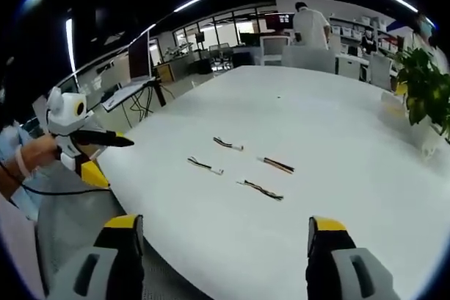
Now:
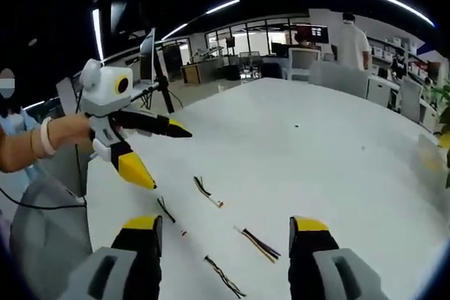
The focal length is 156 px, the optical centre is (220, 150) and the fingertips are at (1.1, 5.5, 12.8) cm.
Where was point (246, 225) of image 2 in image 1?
[265, 155]
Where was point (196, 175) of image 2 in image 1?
[214, 136]
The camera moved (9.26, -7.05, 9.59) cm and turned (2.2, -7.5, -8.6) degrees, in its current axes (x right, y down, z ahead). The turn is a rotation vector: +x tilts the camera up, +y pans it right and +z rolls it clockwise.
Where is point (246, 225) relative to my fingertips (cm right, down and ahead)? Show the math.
In image 1: (265, 155)
Lens distortion: too large to triangulate
Depth ≈ 21.3 cm
Right of the camera ≈ 3.8 cm
Down from the camera ≈ 11.3 cm
Offset = (right, down, depth) − fingertips = (3.8, 11.3, 21.3) − (1.1, 5.5, 12.8) = (2.7, 5.8, 8.5) cm
Between the fingers? no
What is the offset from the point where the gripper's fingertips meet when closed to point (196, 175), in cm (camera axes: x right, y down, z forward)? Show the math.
In image 1: (214, 136)
Lens distortion: small
With the camera's turn undone = (214, 136) rotated by (-2.2, 7.5, 8.6) degrees = (236, 143)
Parallax in x = 236 − 196 = 40 px
Pixels from centre = 236 − 220 = 16 px
Depth = (focal length × move right − pixels from centre × move ahead) / parallax = (156 × 9.26 − 16 × 9.59) / 40 = (1444.56 − 153.44) / 40 = 1291.12 / 40 = 32.3 cm
Right of the camera ≈ -5.2 cm
Down from the camera ≈ 5.2 cm
Offset = (right, down, depth) − fingertips = (-5.2, 5.2, 32.3) − (1.1, 5.5, 12.8) = (-6.3, -0.3, 19.5) cm
Between the fingers? no
